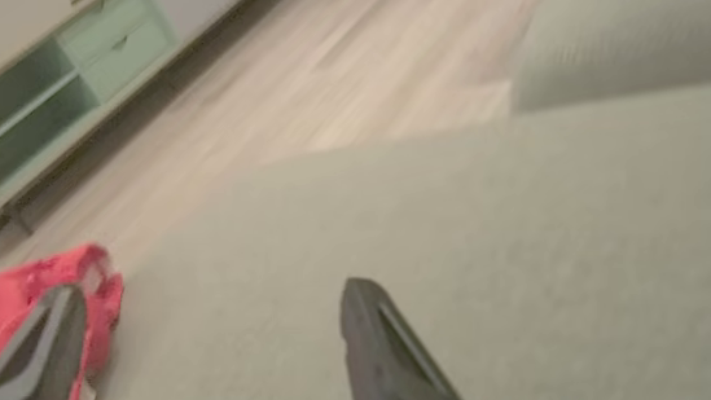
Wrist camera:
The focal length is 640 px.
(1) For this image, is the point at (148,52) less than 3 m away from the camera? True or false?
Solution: True.
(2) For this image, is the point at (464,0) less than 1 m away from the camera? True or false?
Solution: False.
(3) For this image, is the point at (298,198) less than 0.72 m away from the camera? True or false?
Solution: True.
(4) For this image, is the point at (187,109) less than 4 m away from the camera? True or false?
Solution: True.
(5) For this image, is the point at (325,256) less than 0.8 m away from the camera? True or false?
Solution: True.
